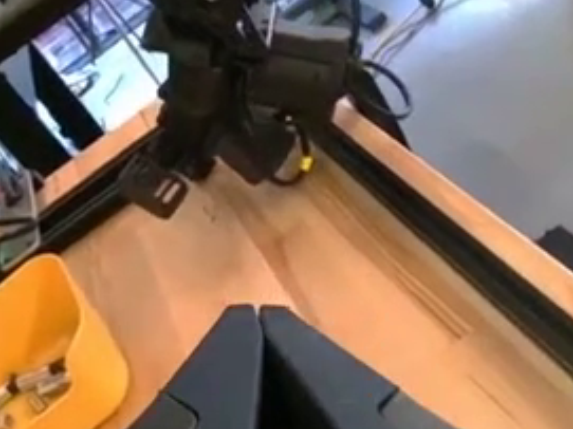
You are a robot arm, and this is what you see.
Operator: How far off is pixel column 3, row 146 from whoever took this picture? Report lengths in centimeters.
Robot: 105.2 centimeters.
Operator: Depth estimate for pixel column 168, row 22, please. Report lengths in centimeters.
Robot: 47.4 centimeters.
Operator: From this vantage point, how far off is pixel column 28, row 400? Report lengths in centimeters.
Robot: 54.3 centimeters.
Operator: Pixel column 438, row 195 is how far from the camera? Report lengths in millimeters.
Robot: 493 millimeters.
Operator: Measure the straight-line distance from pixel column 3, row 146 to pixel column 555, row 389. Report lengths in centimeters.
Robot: 92.4 centimeters.
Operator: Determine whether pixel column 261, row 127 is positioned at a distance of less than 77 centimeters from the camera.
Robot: Yes.
